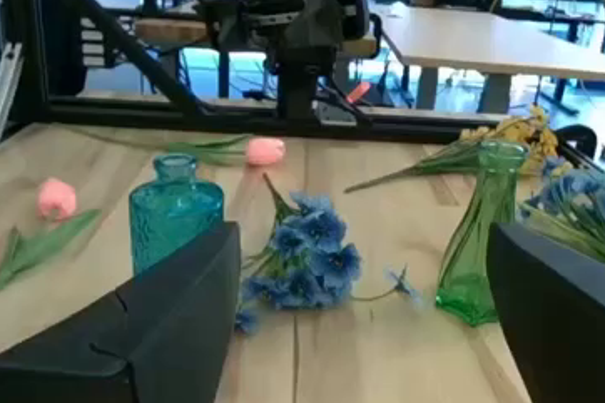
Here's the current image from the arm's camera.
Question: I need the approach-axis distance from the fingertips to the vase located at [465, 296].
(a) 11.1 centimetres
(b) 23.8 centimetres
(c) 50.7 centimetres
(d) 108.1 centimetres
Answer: b

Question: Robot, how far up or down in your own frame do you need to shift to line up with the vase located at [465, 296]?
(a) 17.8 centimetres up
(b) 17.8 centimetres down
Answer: b

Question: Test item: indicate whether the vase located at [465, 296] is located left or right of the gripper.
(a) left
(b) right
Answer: b

